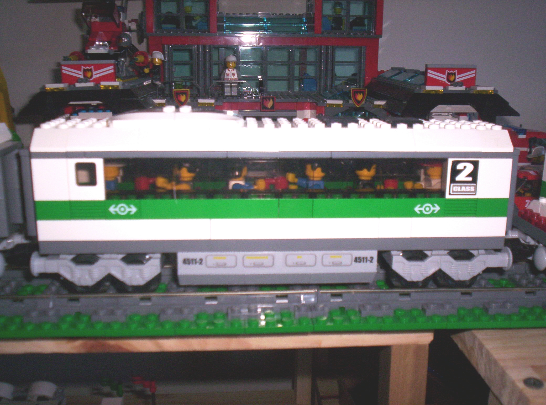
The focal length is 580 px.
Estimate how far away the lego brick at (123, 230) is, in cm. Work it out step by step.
Edges: (38, 230), (210, 229)
Real size ≈ 8.1 cm
Apparent size = √((210 − 38)² + (230 − 229)²) = 172 px
Distance from the camera = focal length × real size ÷ apparent size = 580 × 8.1 ÷ 172 = 27.3 cm
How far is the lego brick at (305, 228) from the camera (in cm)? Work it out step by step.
Edges: (210, 228), (378, 228)
Real size ≈ 8.1 cm
Apparent size = 378 − 210 = 168 px
Distance from the camera = focal length × real size ÷ apparent size = 580 × 8.1 ÷ 168 = 28.0 cm
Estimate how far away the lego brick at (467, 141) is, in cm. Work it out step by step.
Edges: (414, 140), (510, 140)
Real size ≈ 4.7 cm
Apparent size = 510 − 414 = 96 px
Distance from the camera = focal length × real size ÷ apparent size = 580 × 4.7 ÷ 96 = 28.4 cm
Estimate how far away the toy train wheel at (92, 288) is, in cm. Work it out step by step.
Edges: (61, 285), (110, 284)
Real size ≈ 2.4 cm
Apparent size = √((110 − 61)² + (285 − 284)²) = 49 px
Distance from the camera = focal length × real size ÷ apparent size = 580 × 2.4 ÷ 49 = 28.4 cm
